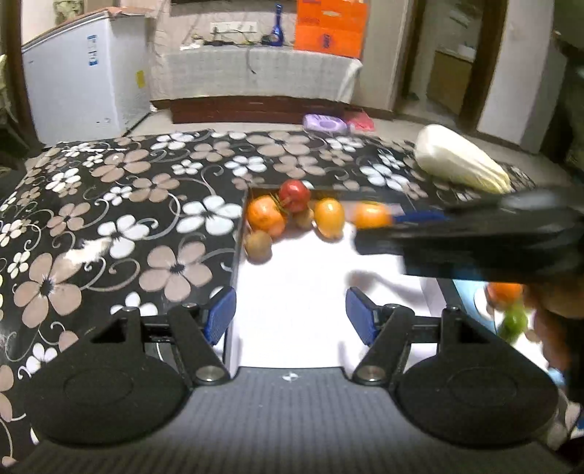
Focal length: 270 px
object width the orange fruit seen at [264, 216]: 31 mm
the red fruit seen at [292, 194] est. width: 32 mm
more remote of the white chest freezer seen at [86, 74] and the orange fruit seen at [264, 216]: the white chest freezer
